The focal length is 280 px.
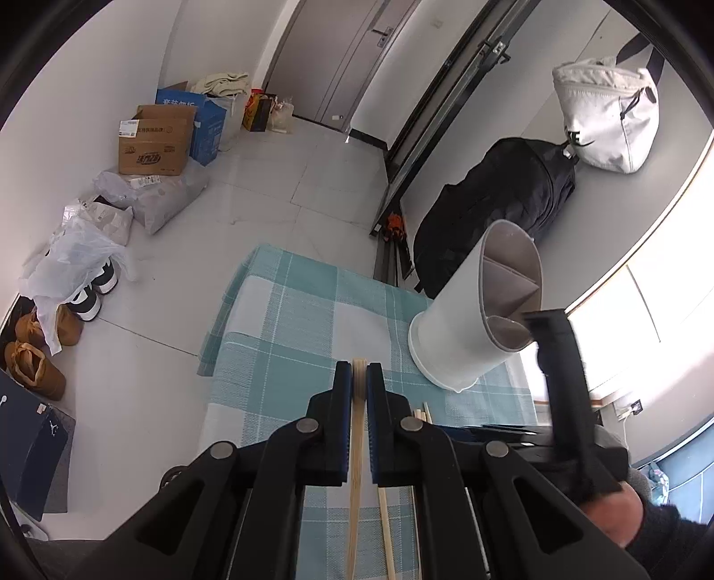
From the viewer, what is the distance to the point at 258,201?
1.036m

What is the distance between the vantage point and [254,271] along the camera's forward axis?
292 mm

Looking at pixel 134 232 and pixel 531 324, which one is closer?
pixel 531 324

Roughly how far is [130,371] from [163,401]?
114 millimetres

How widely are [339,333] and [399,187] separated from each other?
897mm

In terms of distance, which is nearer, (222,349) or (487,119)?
(222,349)

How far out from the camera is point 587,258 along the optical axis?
38.1 centimetres

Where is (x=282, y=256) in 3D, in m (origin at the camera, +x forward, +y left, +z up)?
(0.323, 0.090, 0.059)

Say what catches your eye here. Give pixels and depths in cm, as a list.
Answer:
- checked tablecloth (290, 312): 28.1 cm

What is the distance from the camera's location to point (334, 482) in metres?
0.066

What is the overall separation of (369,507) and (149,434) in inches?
21.14

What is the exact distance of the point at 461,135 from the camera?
0.966m

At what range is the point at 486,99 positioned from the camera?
0.813 m

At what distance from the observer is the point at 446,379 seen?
0.957 ft

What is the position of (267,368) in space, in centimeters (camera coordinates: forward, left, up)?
(23.3, 8.0, -5.7)

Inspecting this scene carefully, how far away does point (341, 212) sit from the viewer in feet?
4.057

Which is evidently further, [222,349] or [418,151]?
[418,151]

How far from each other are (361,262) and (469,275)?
846 mm
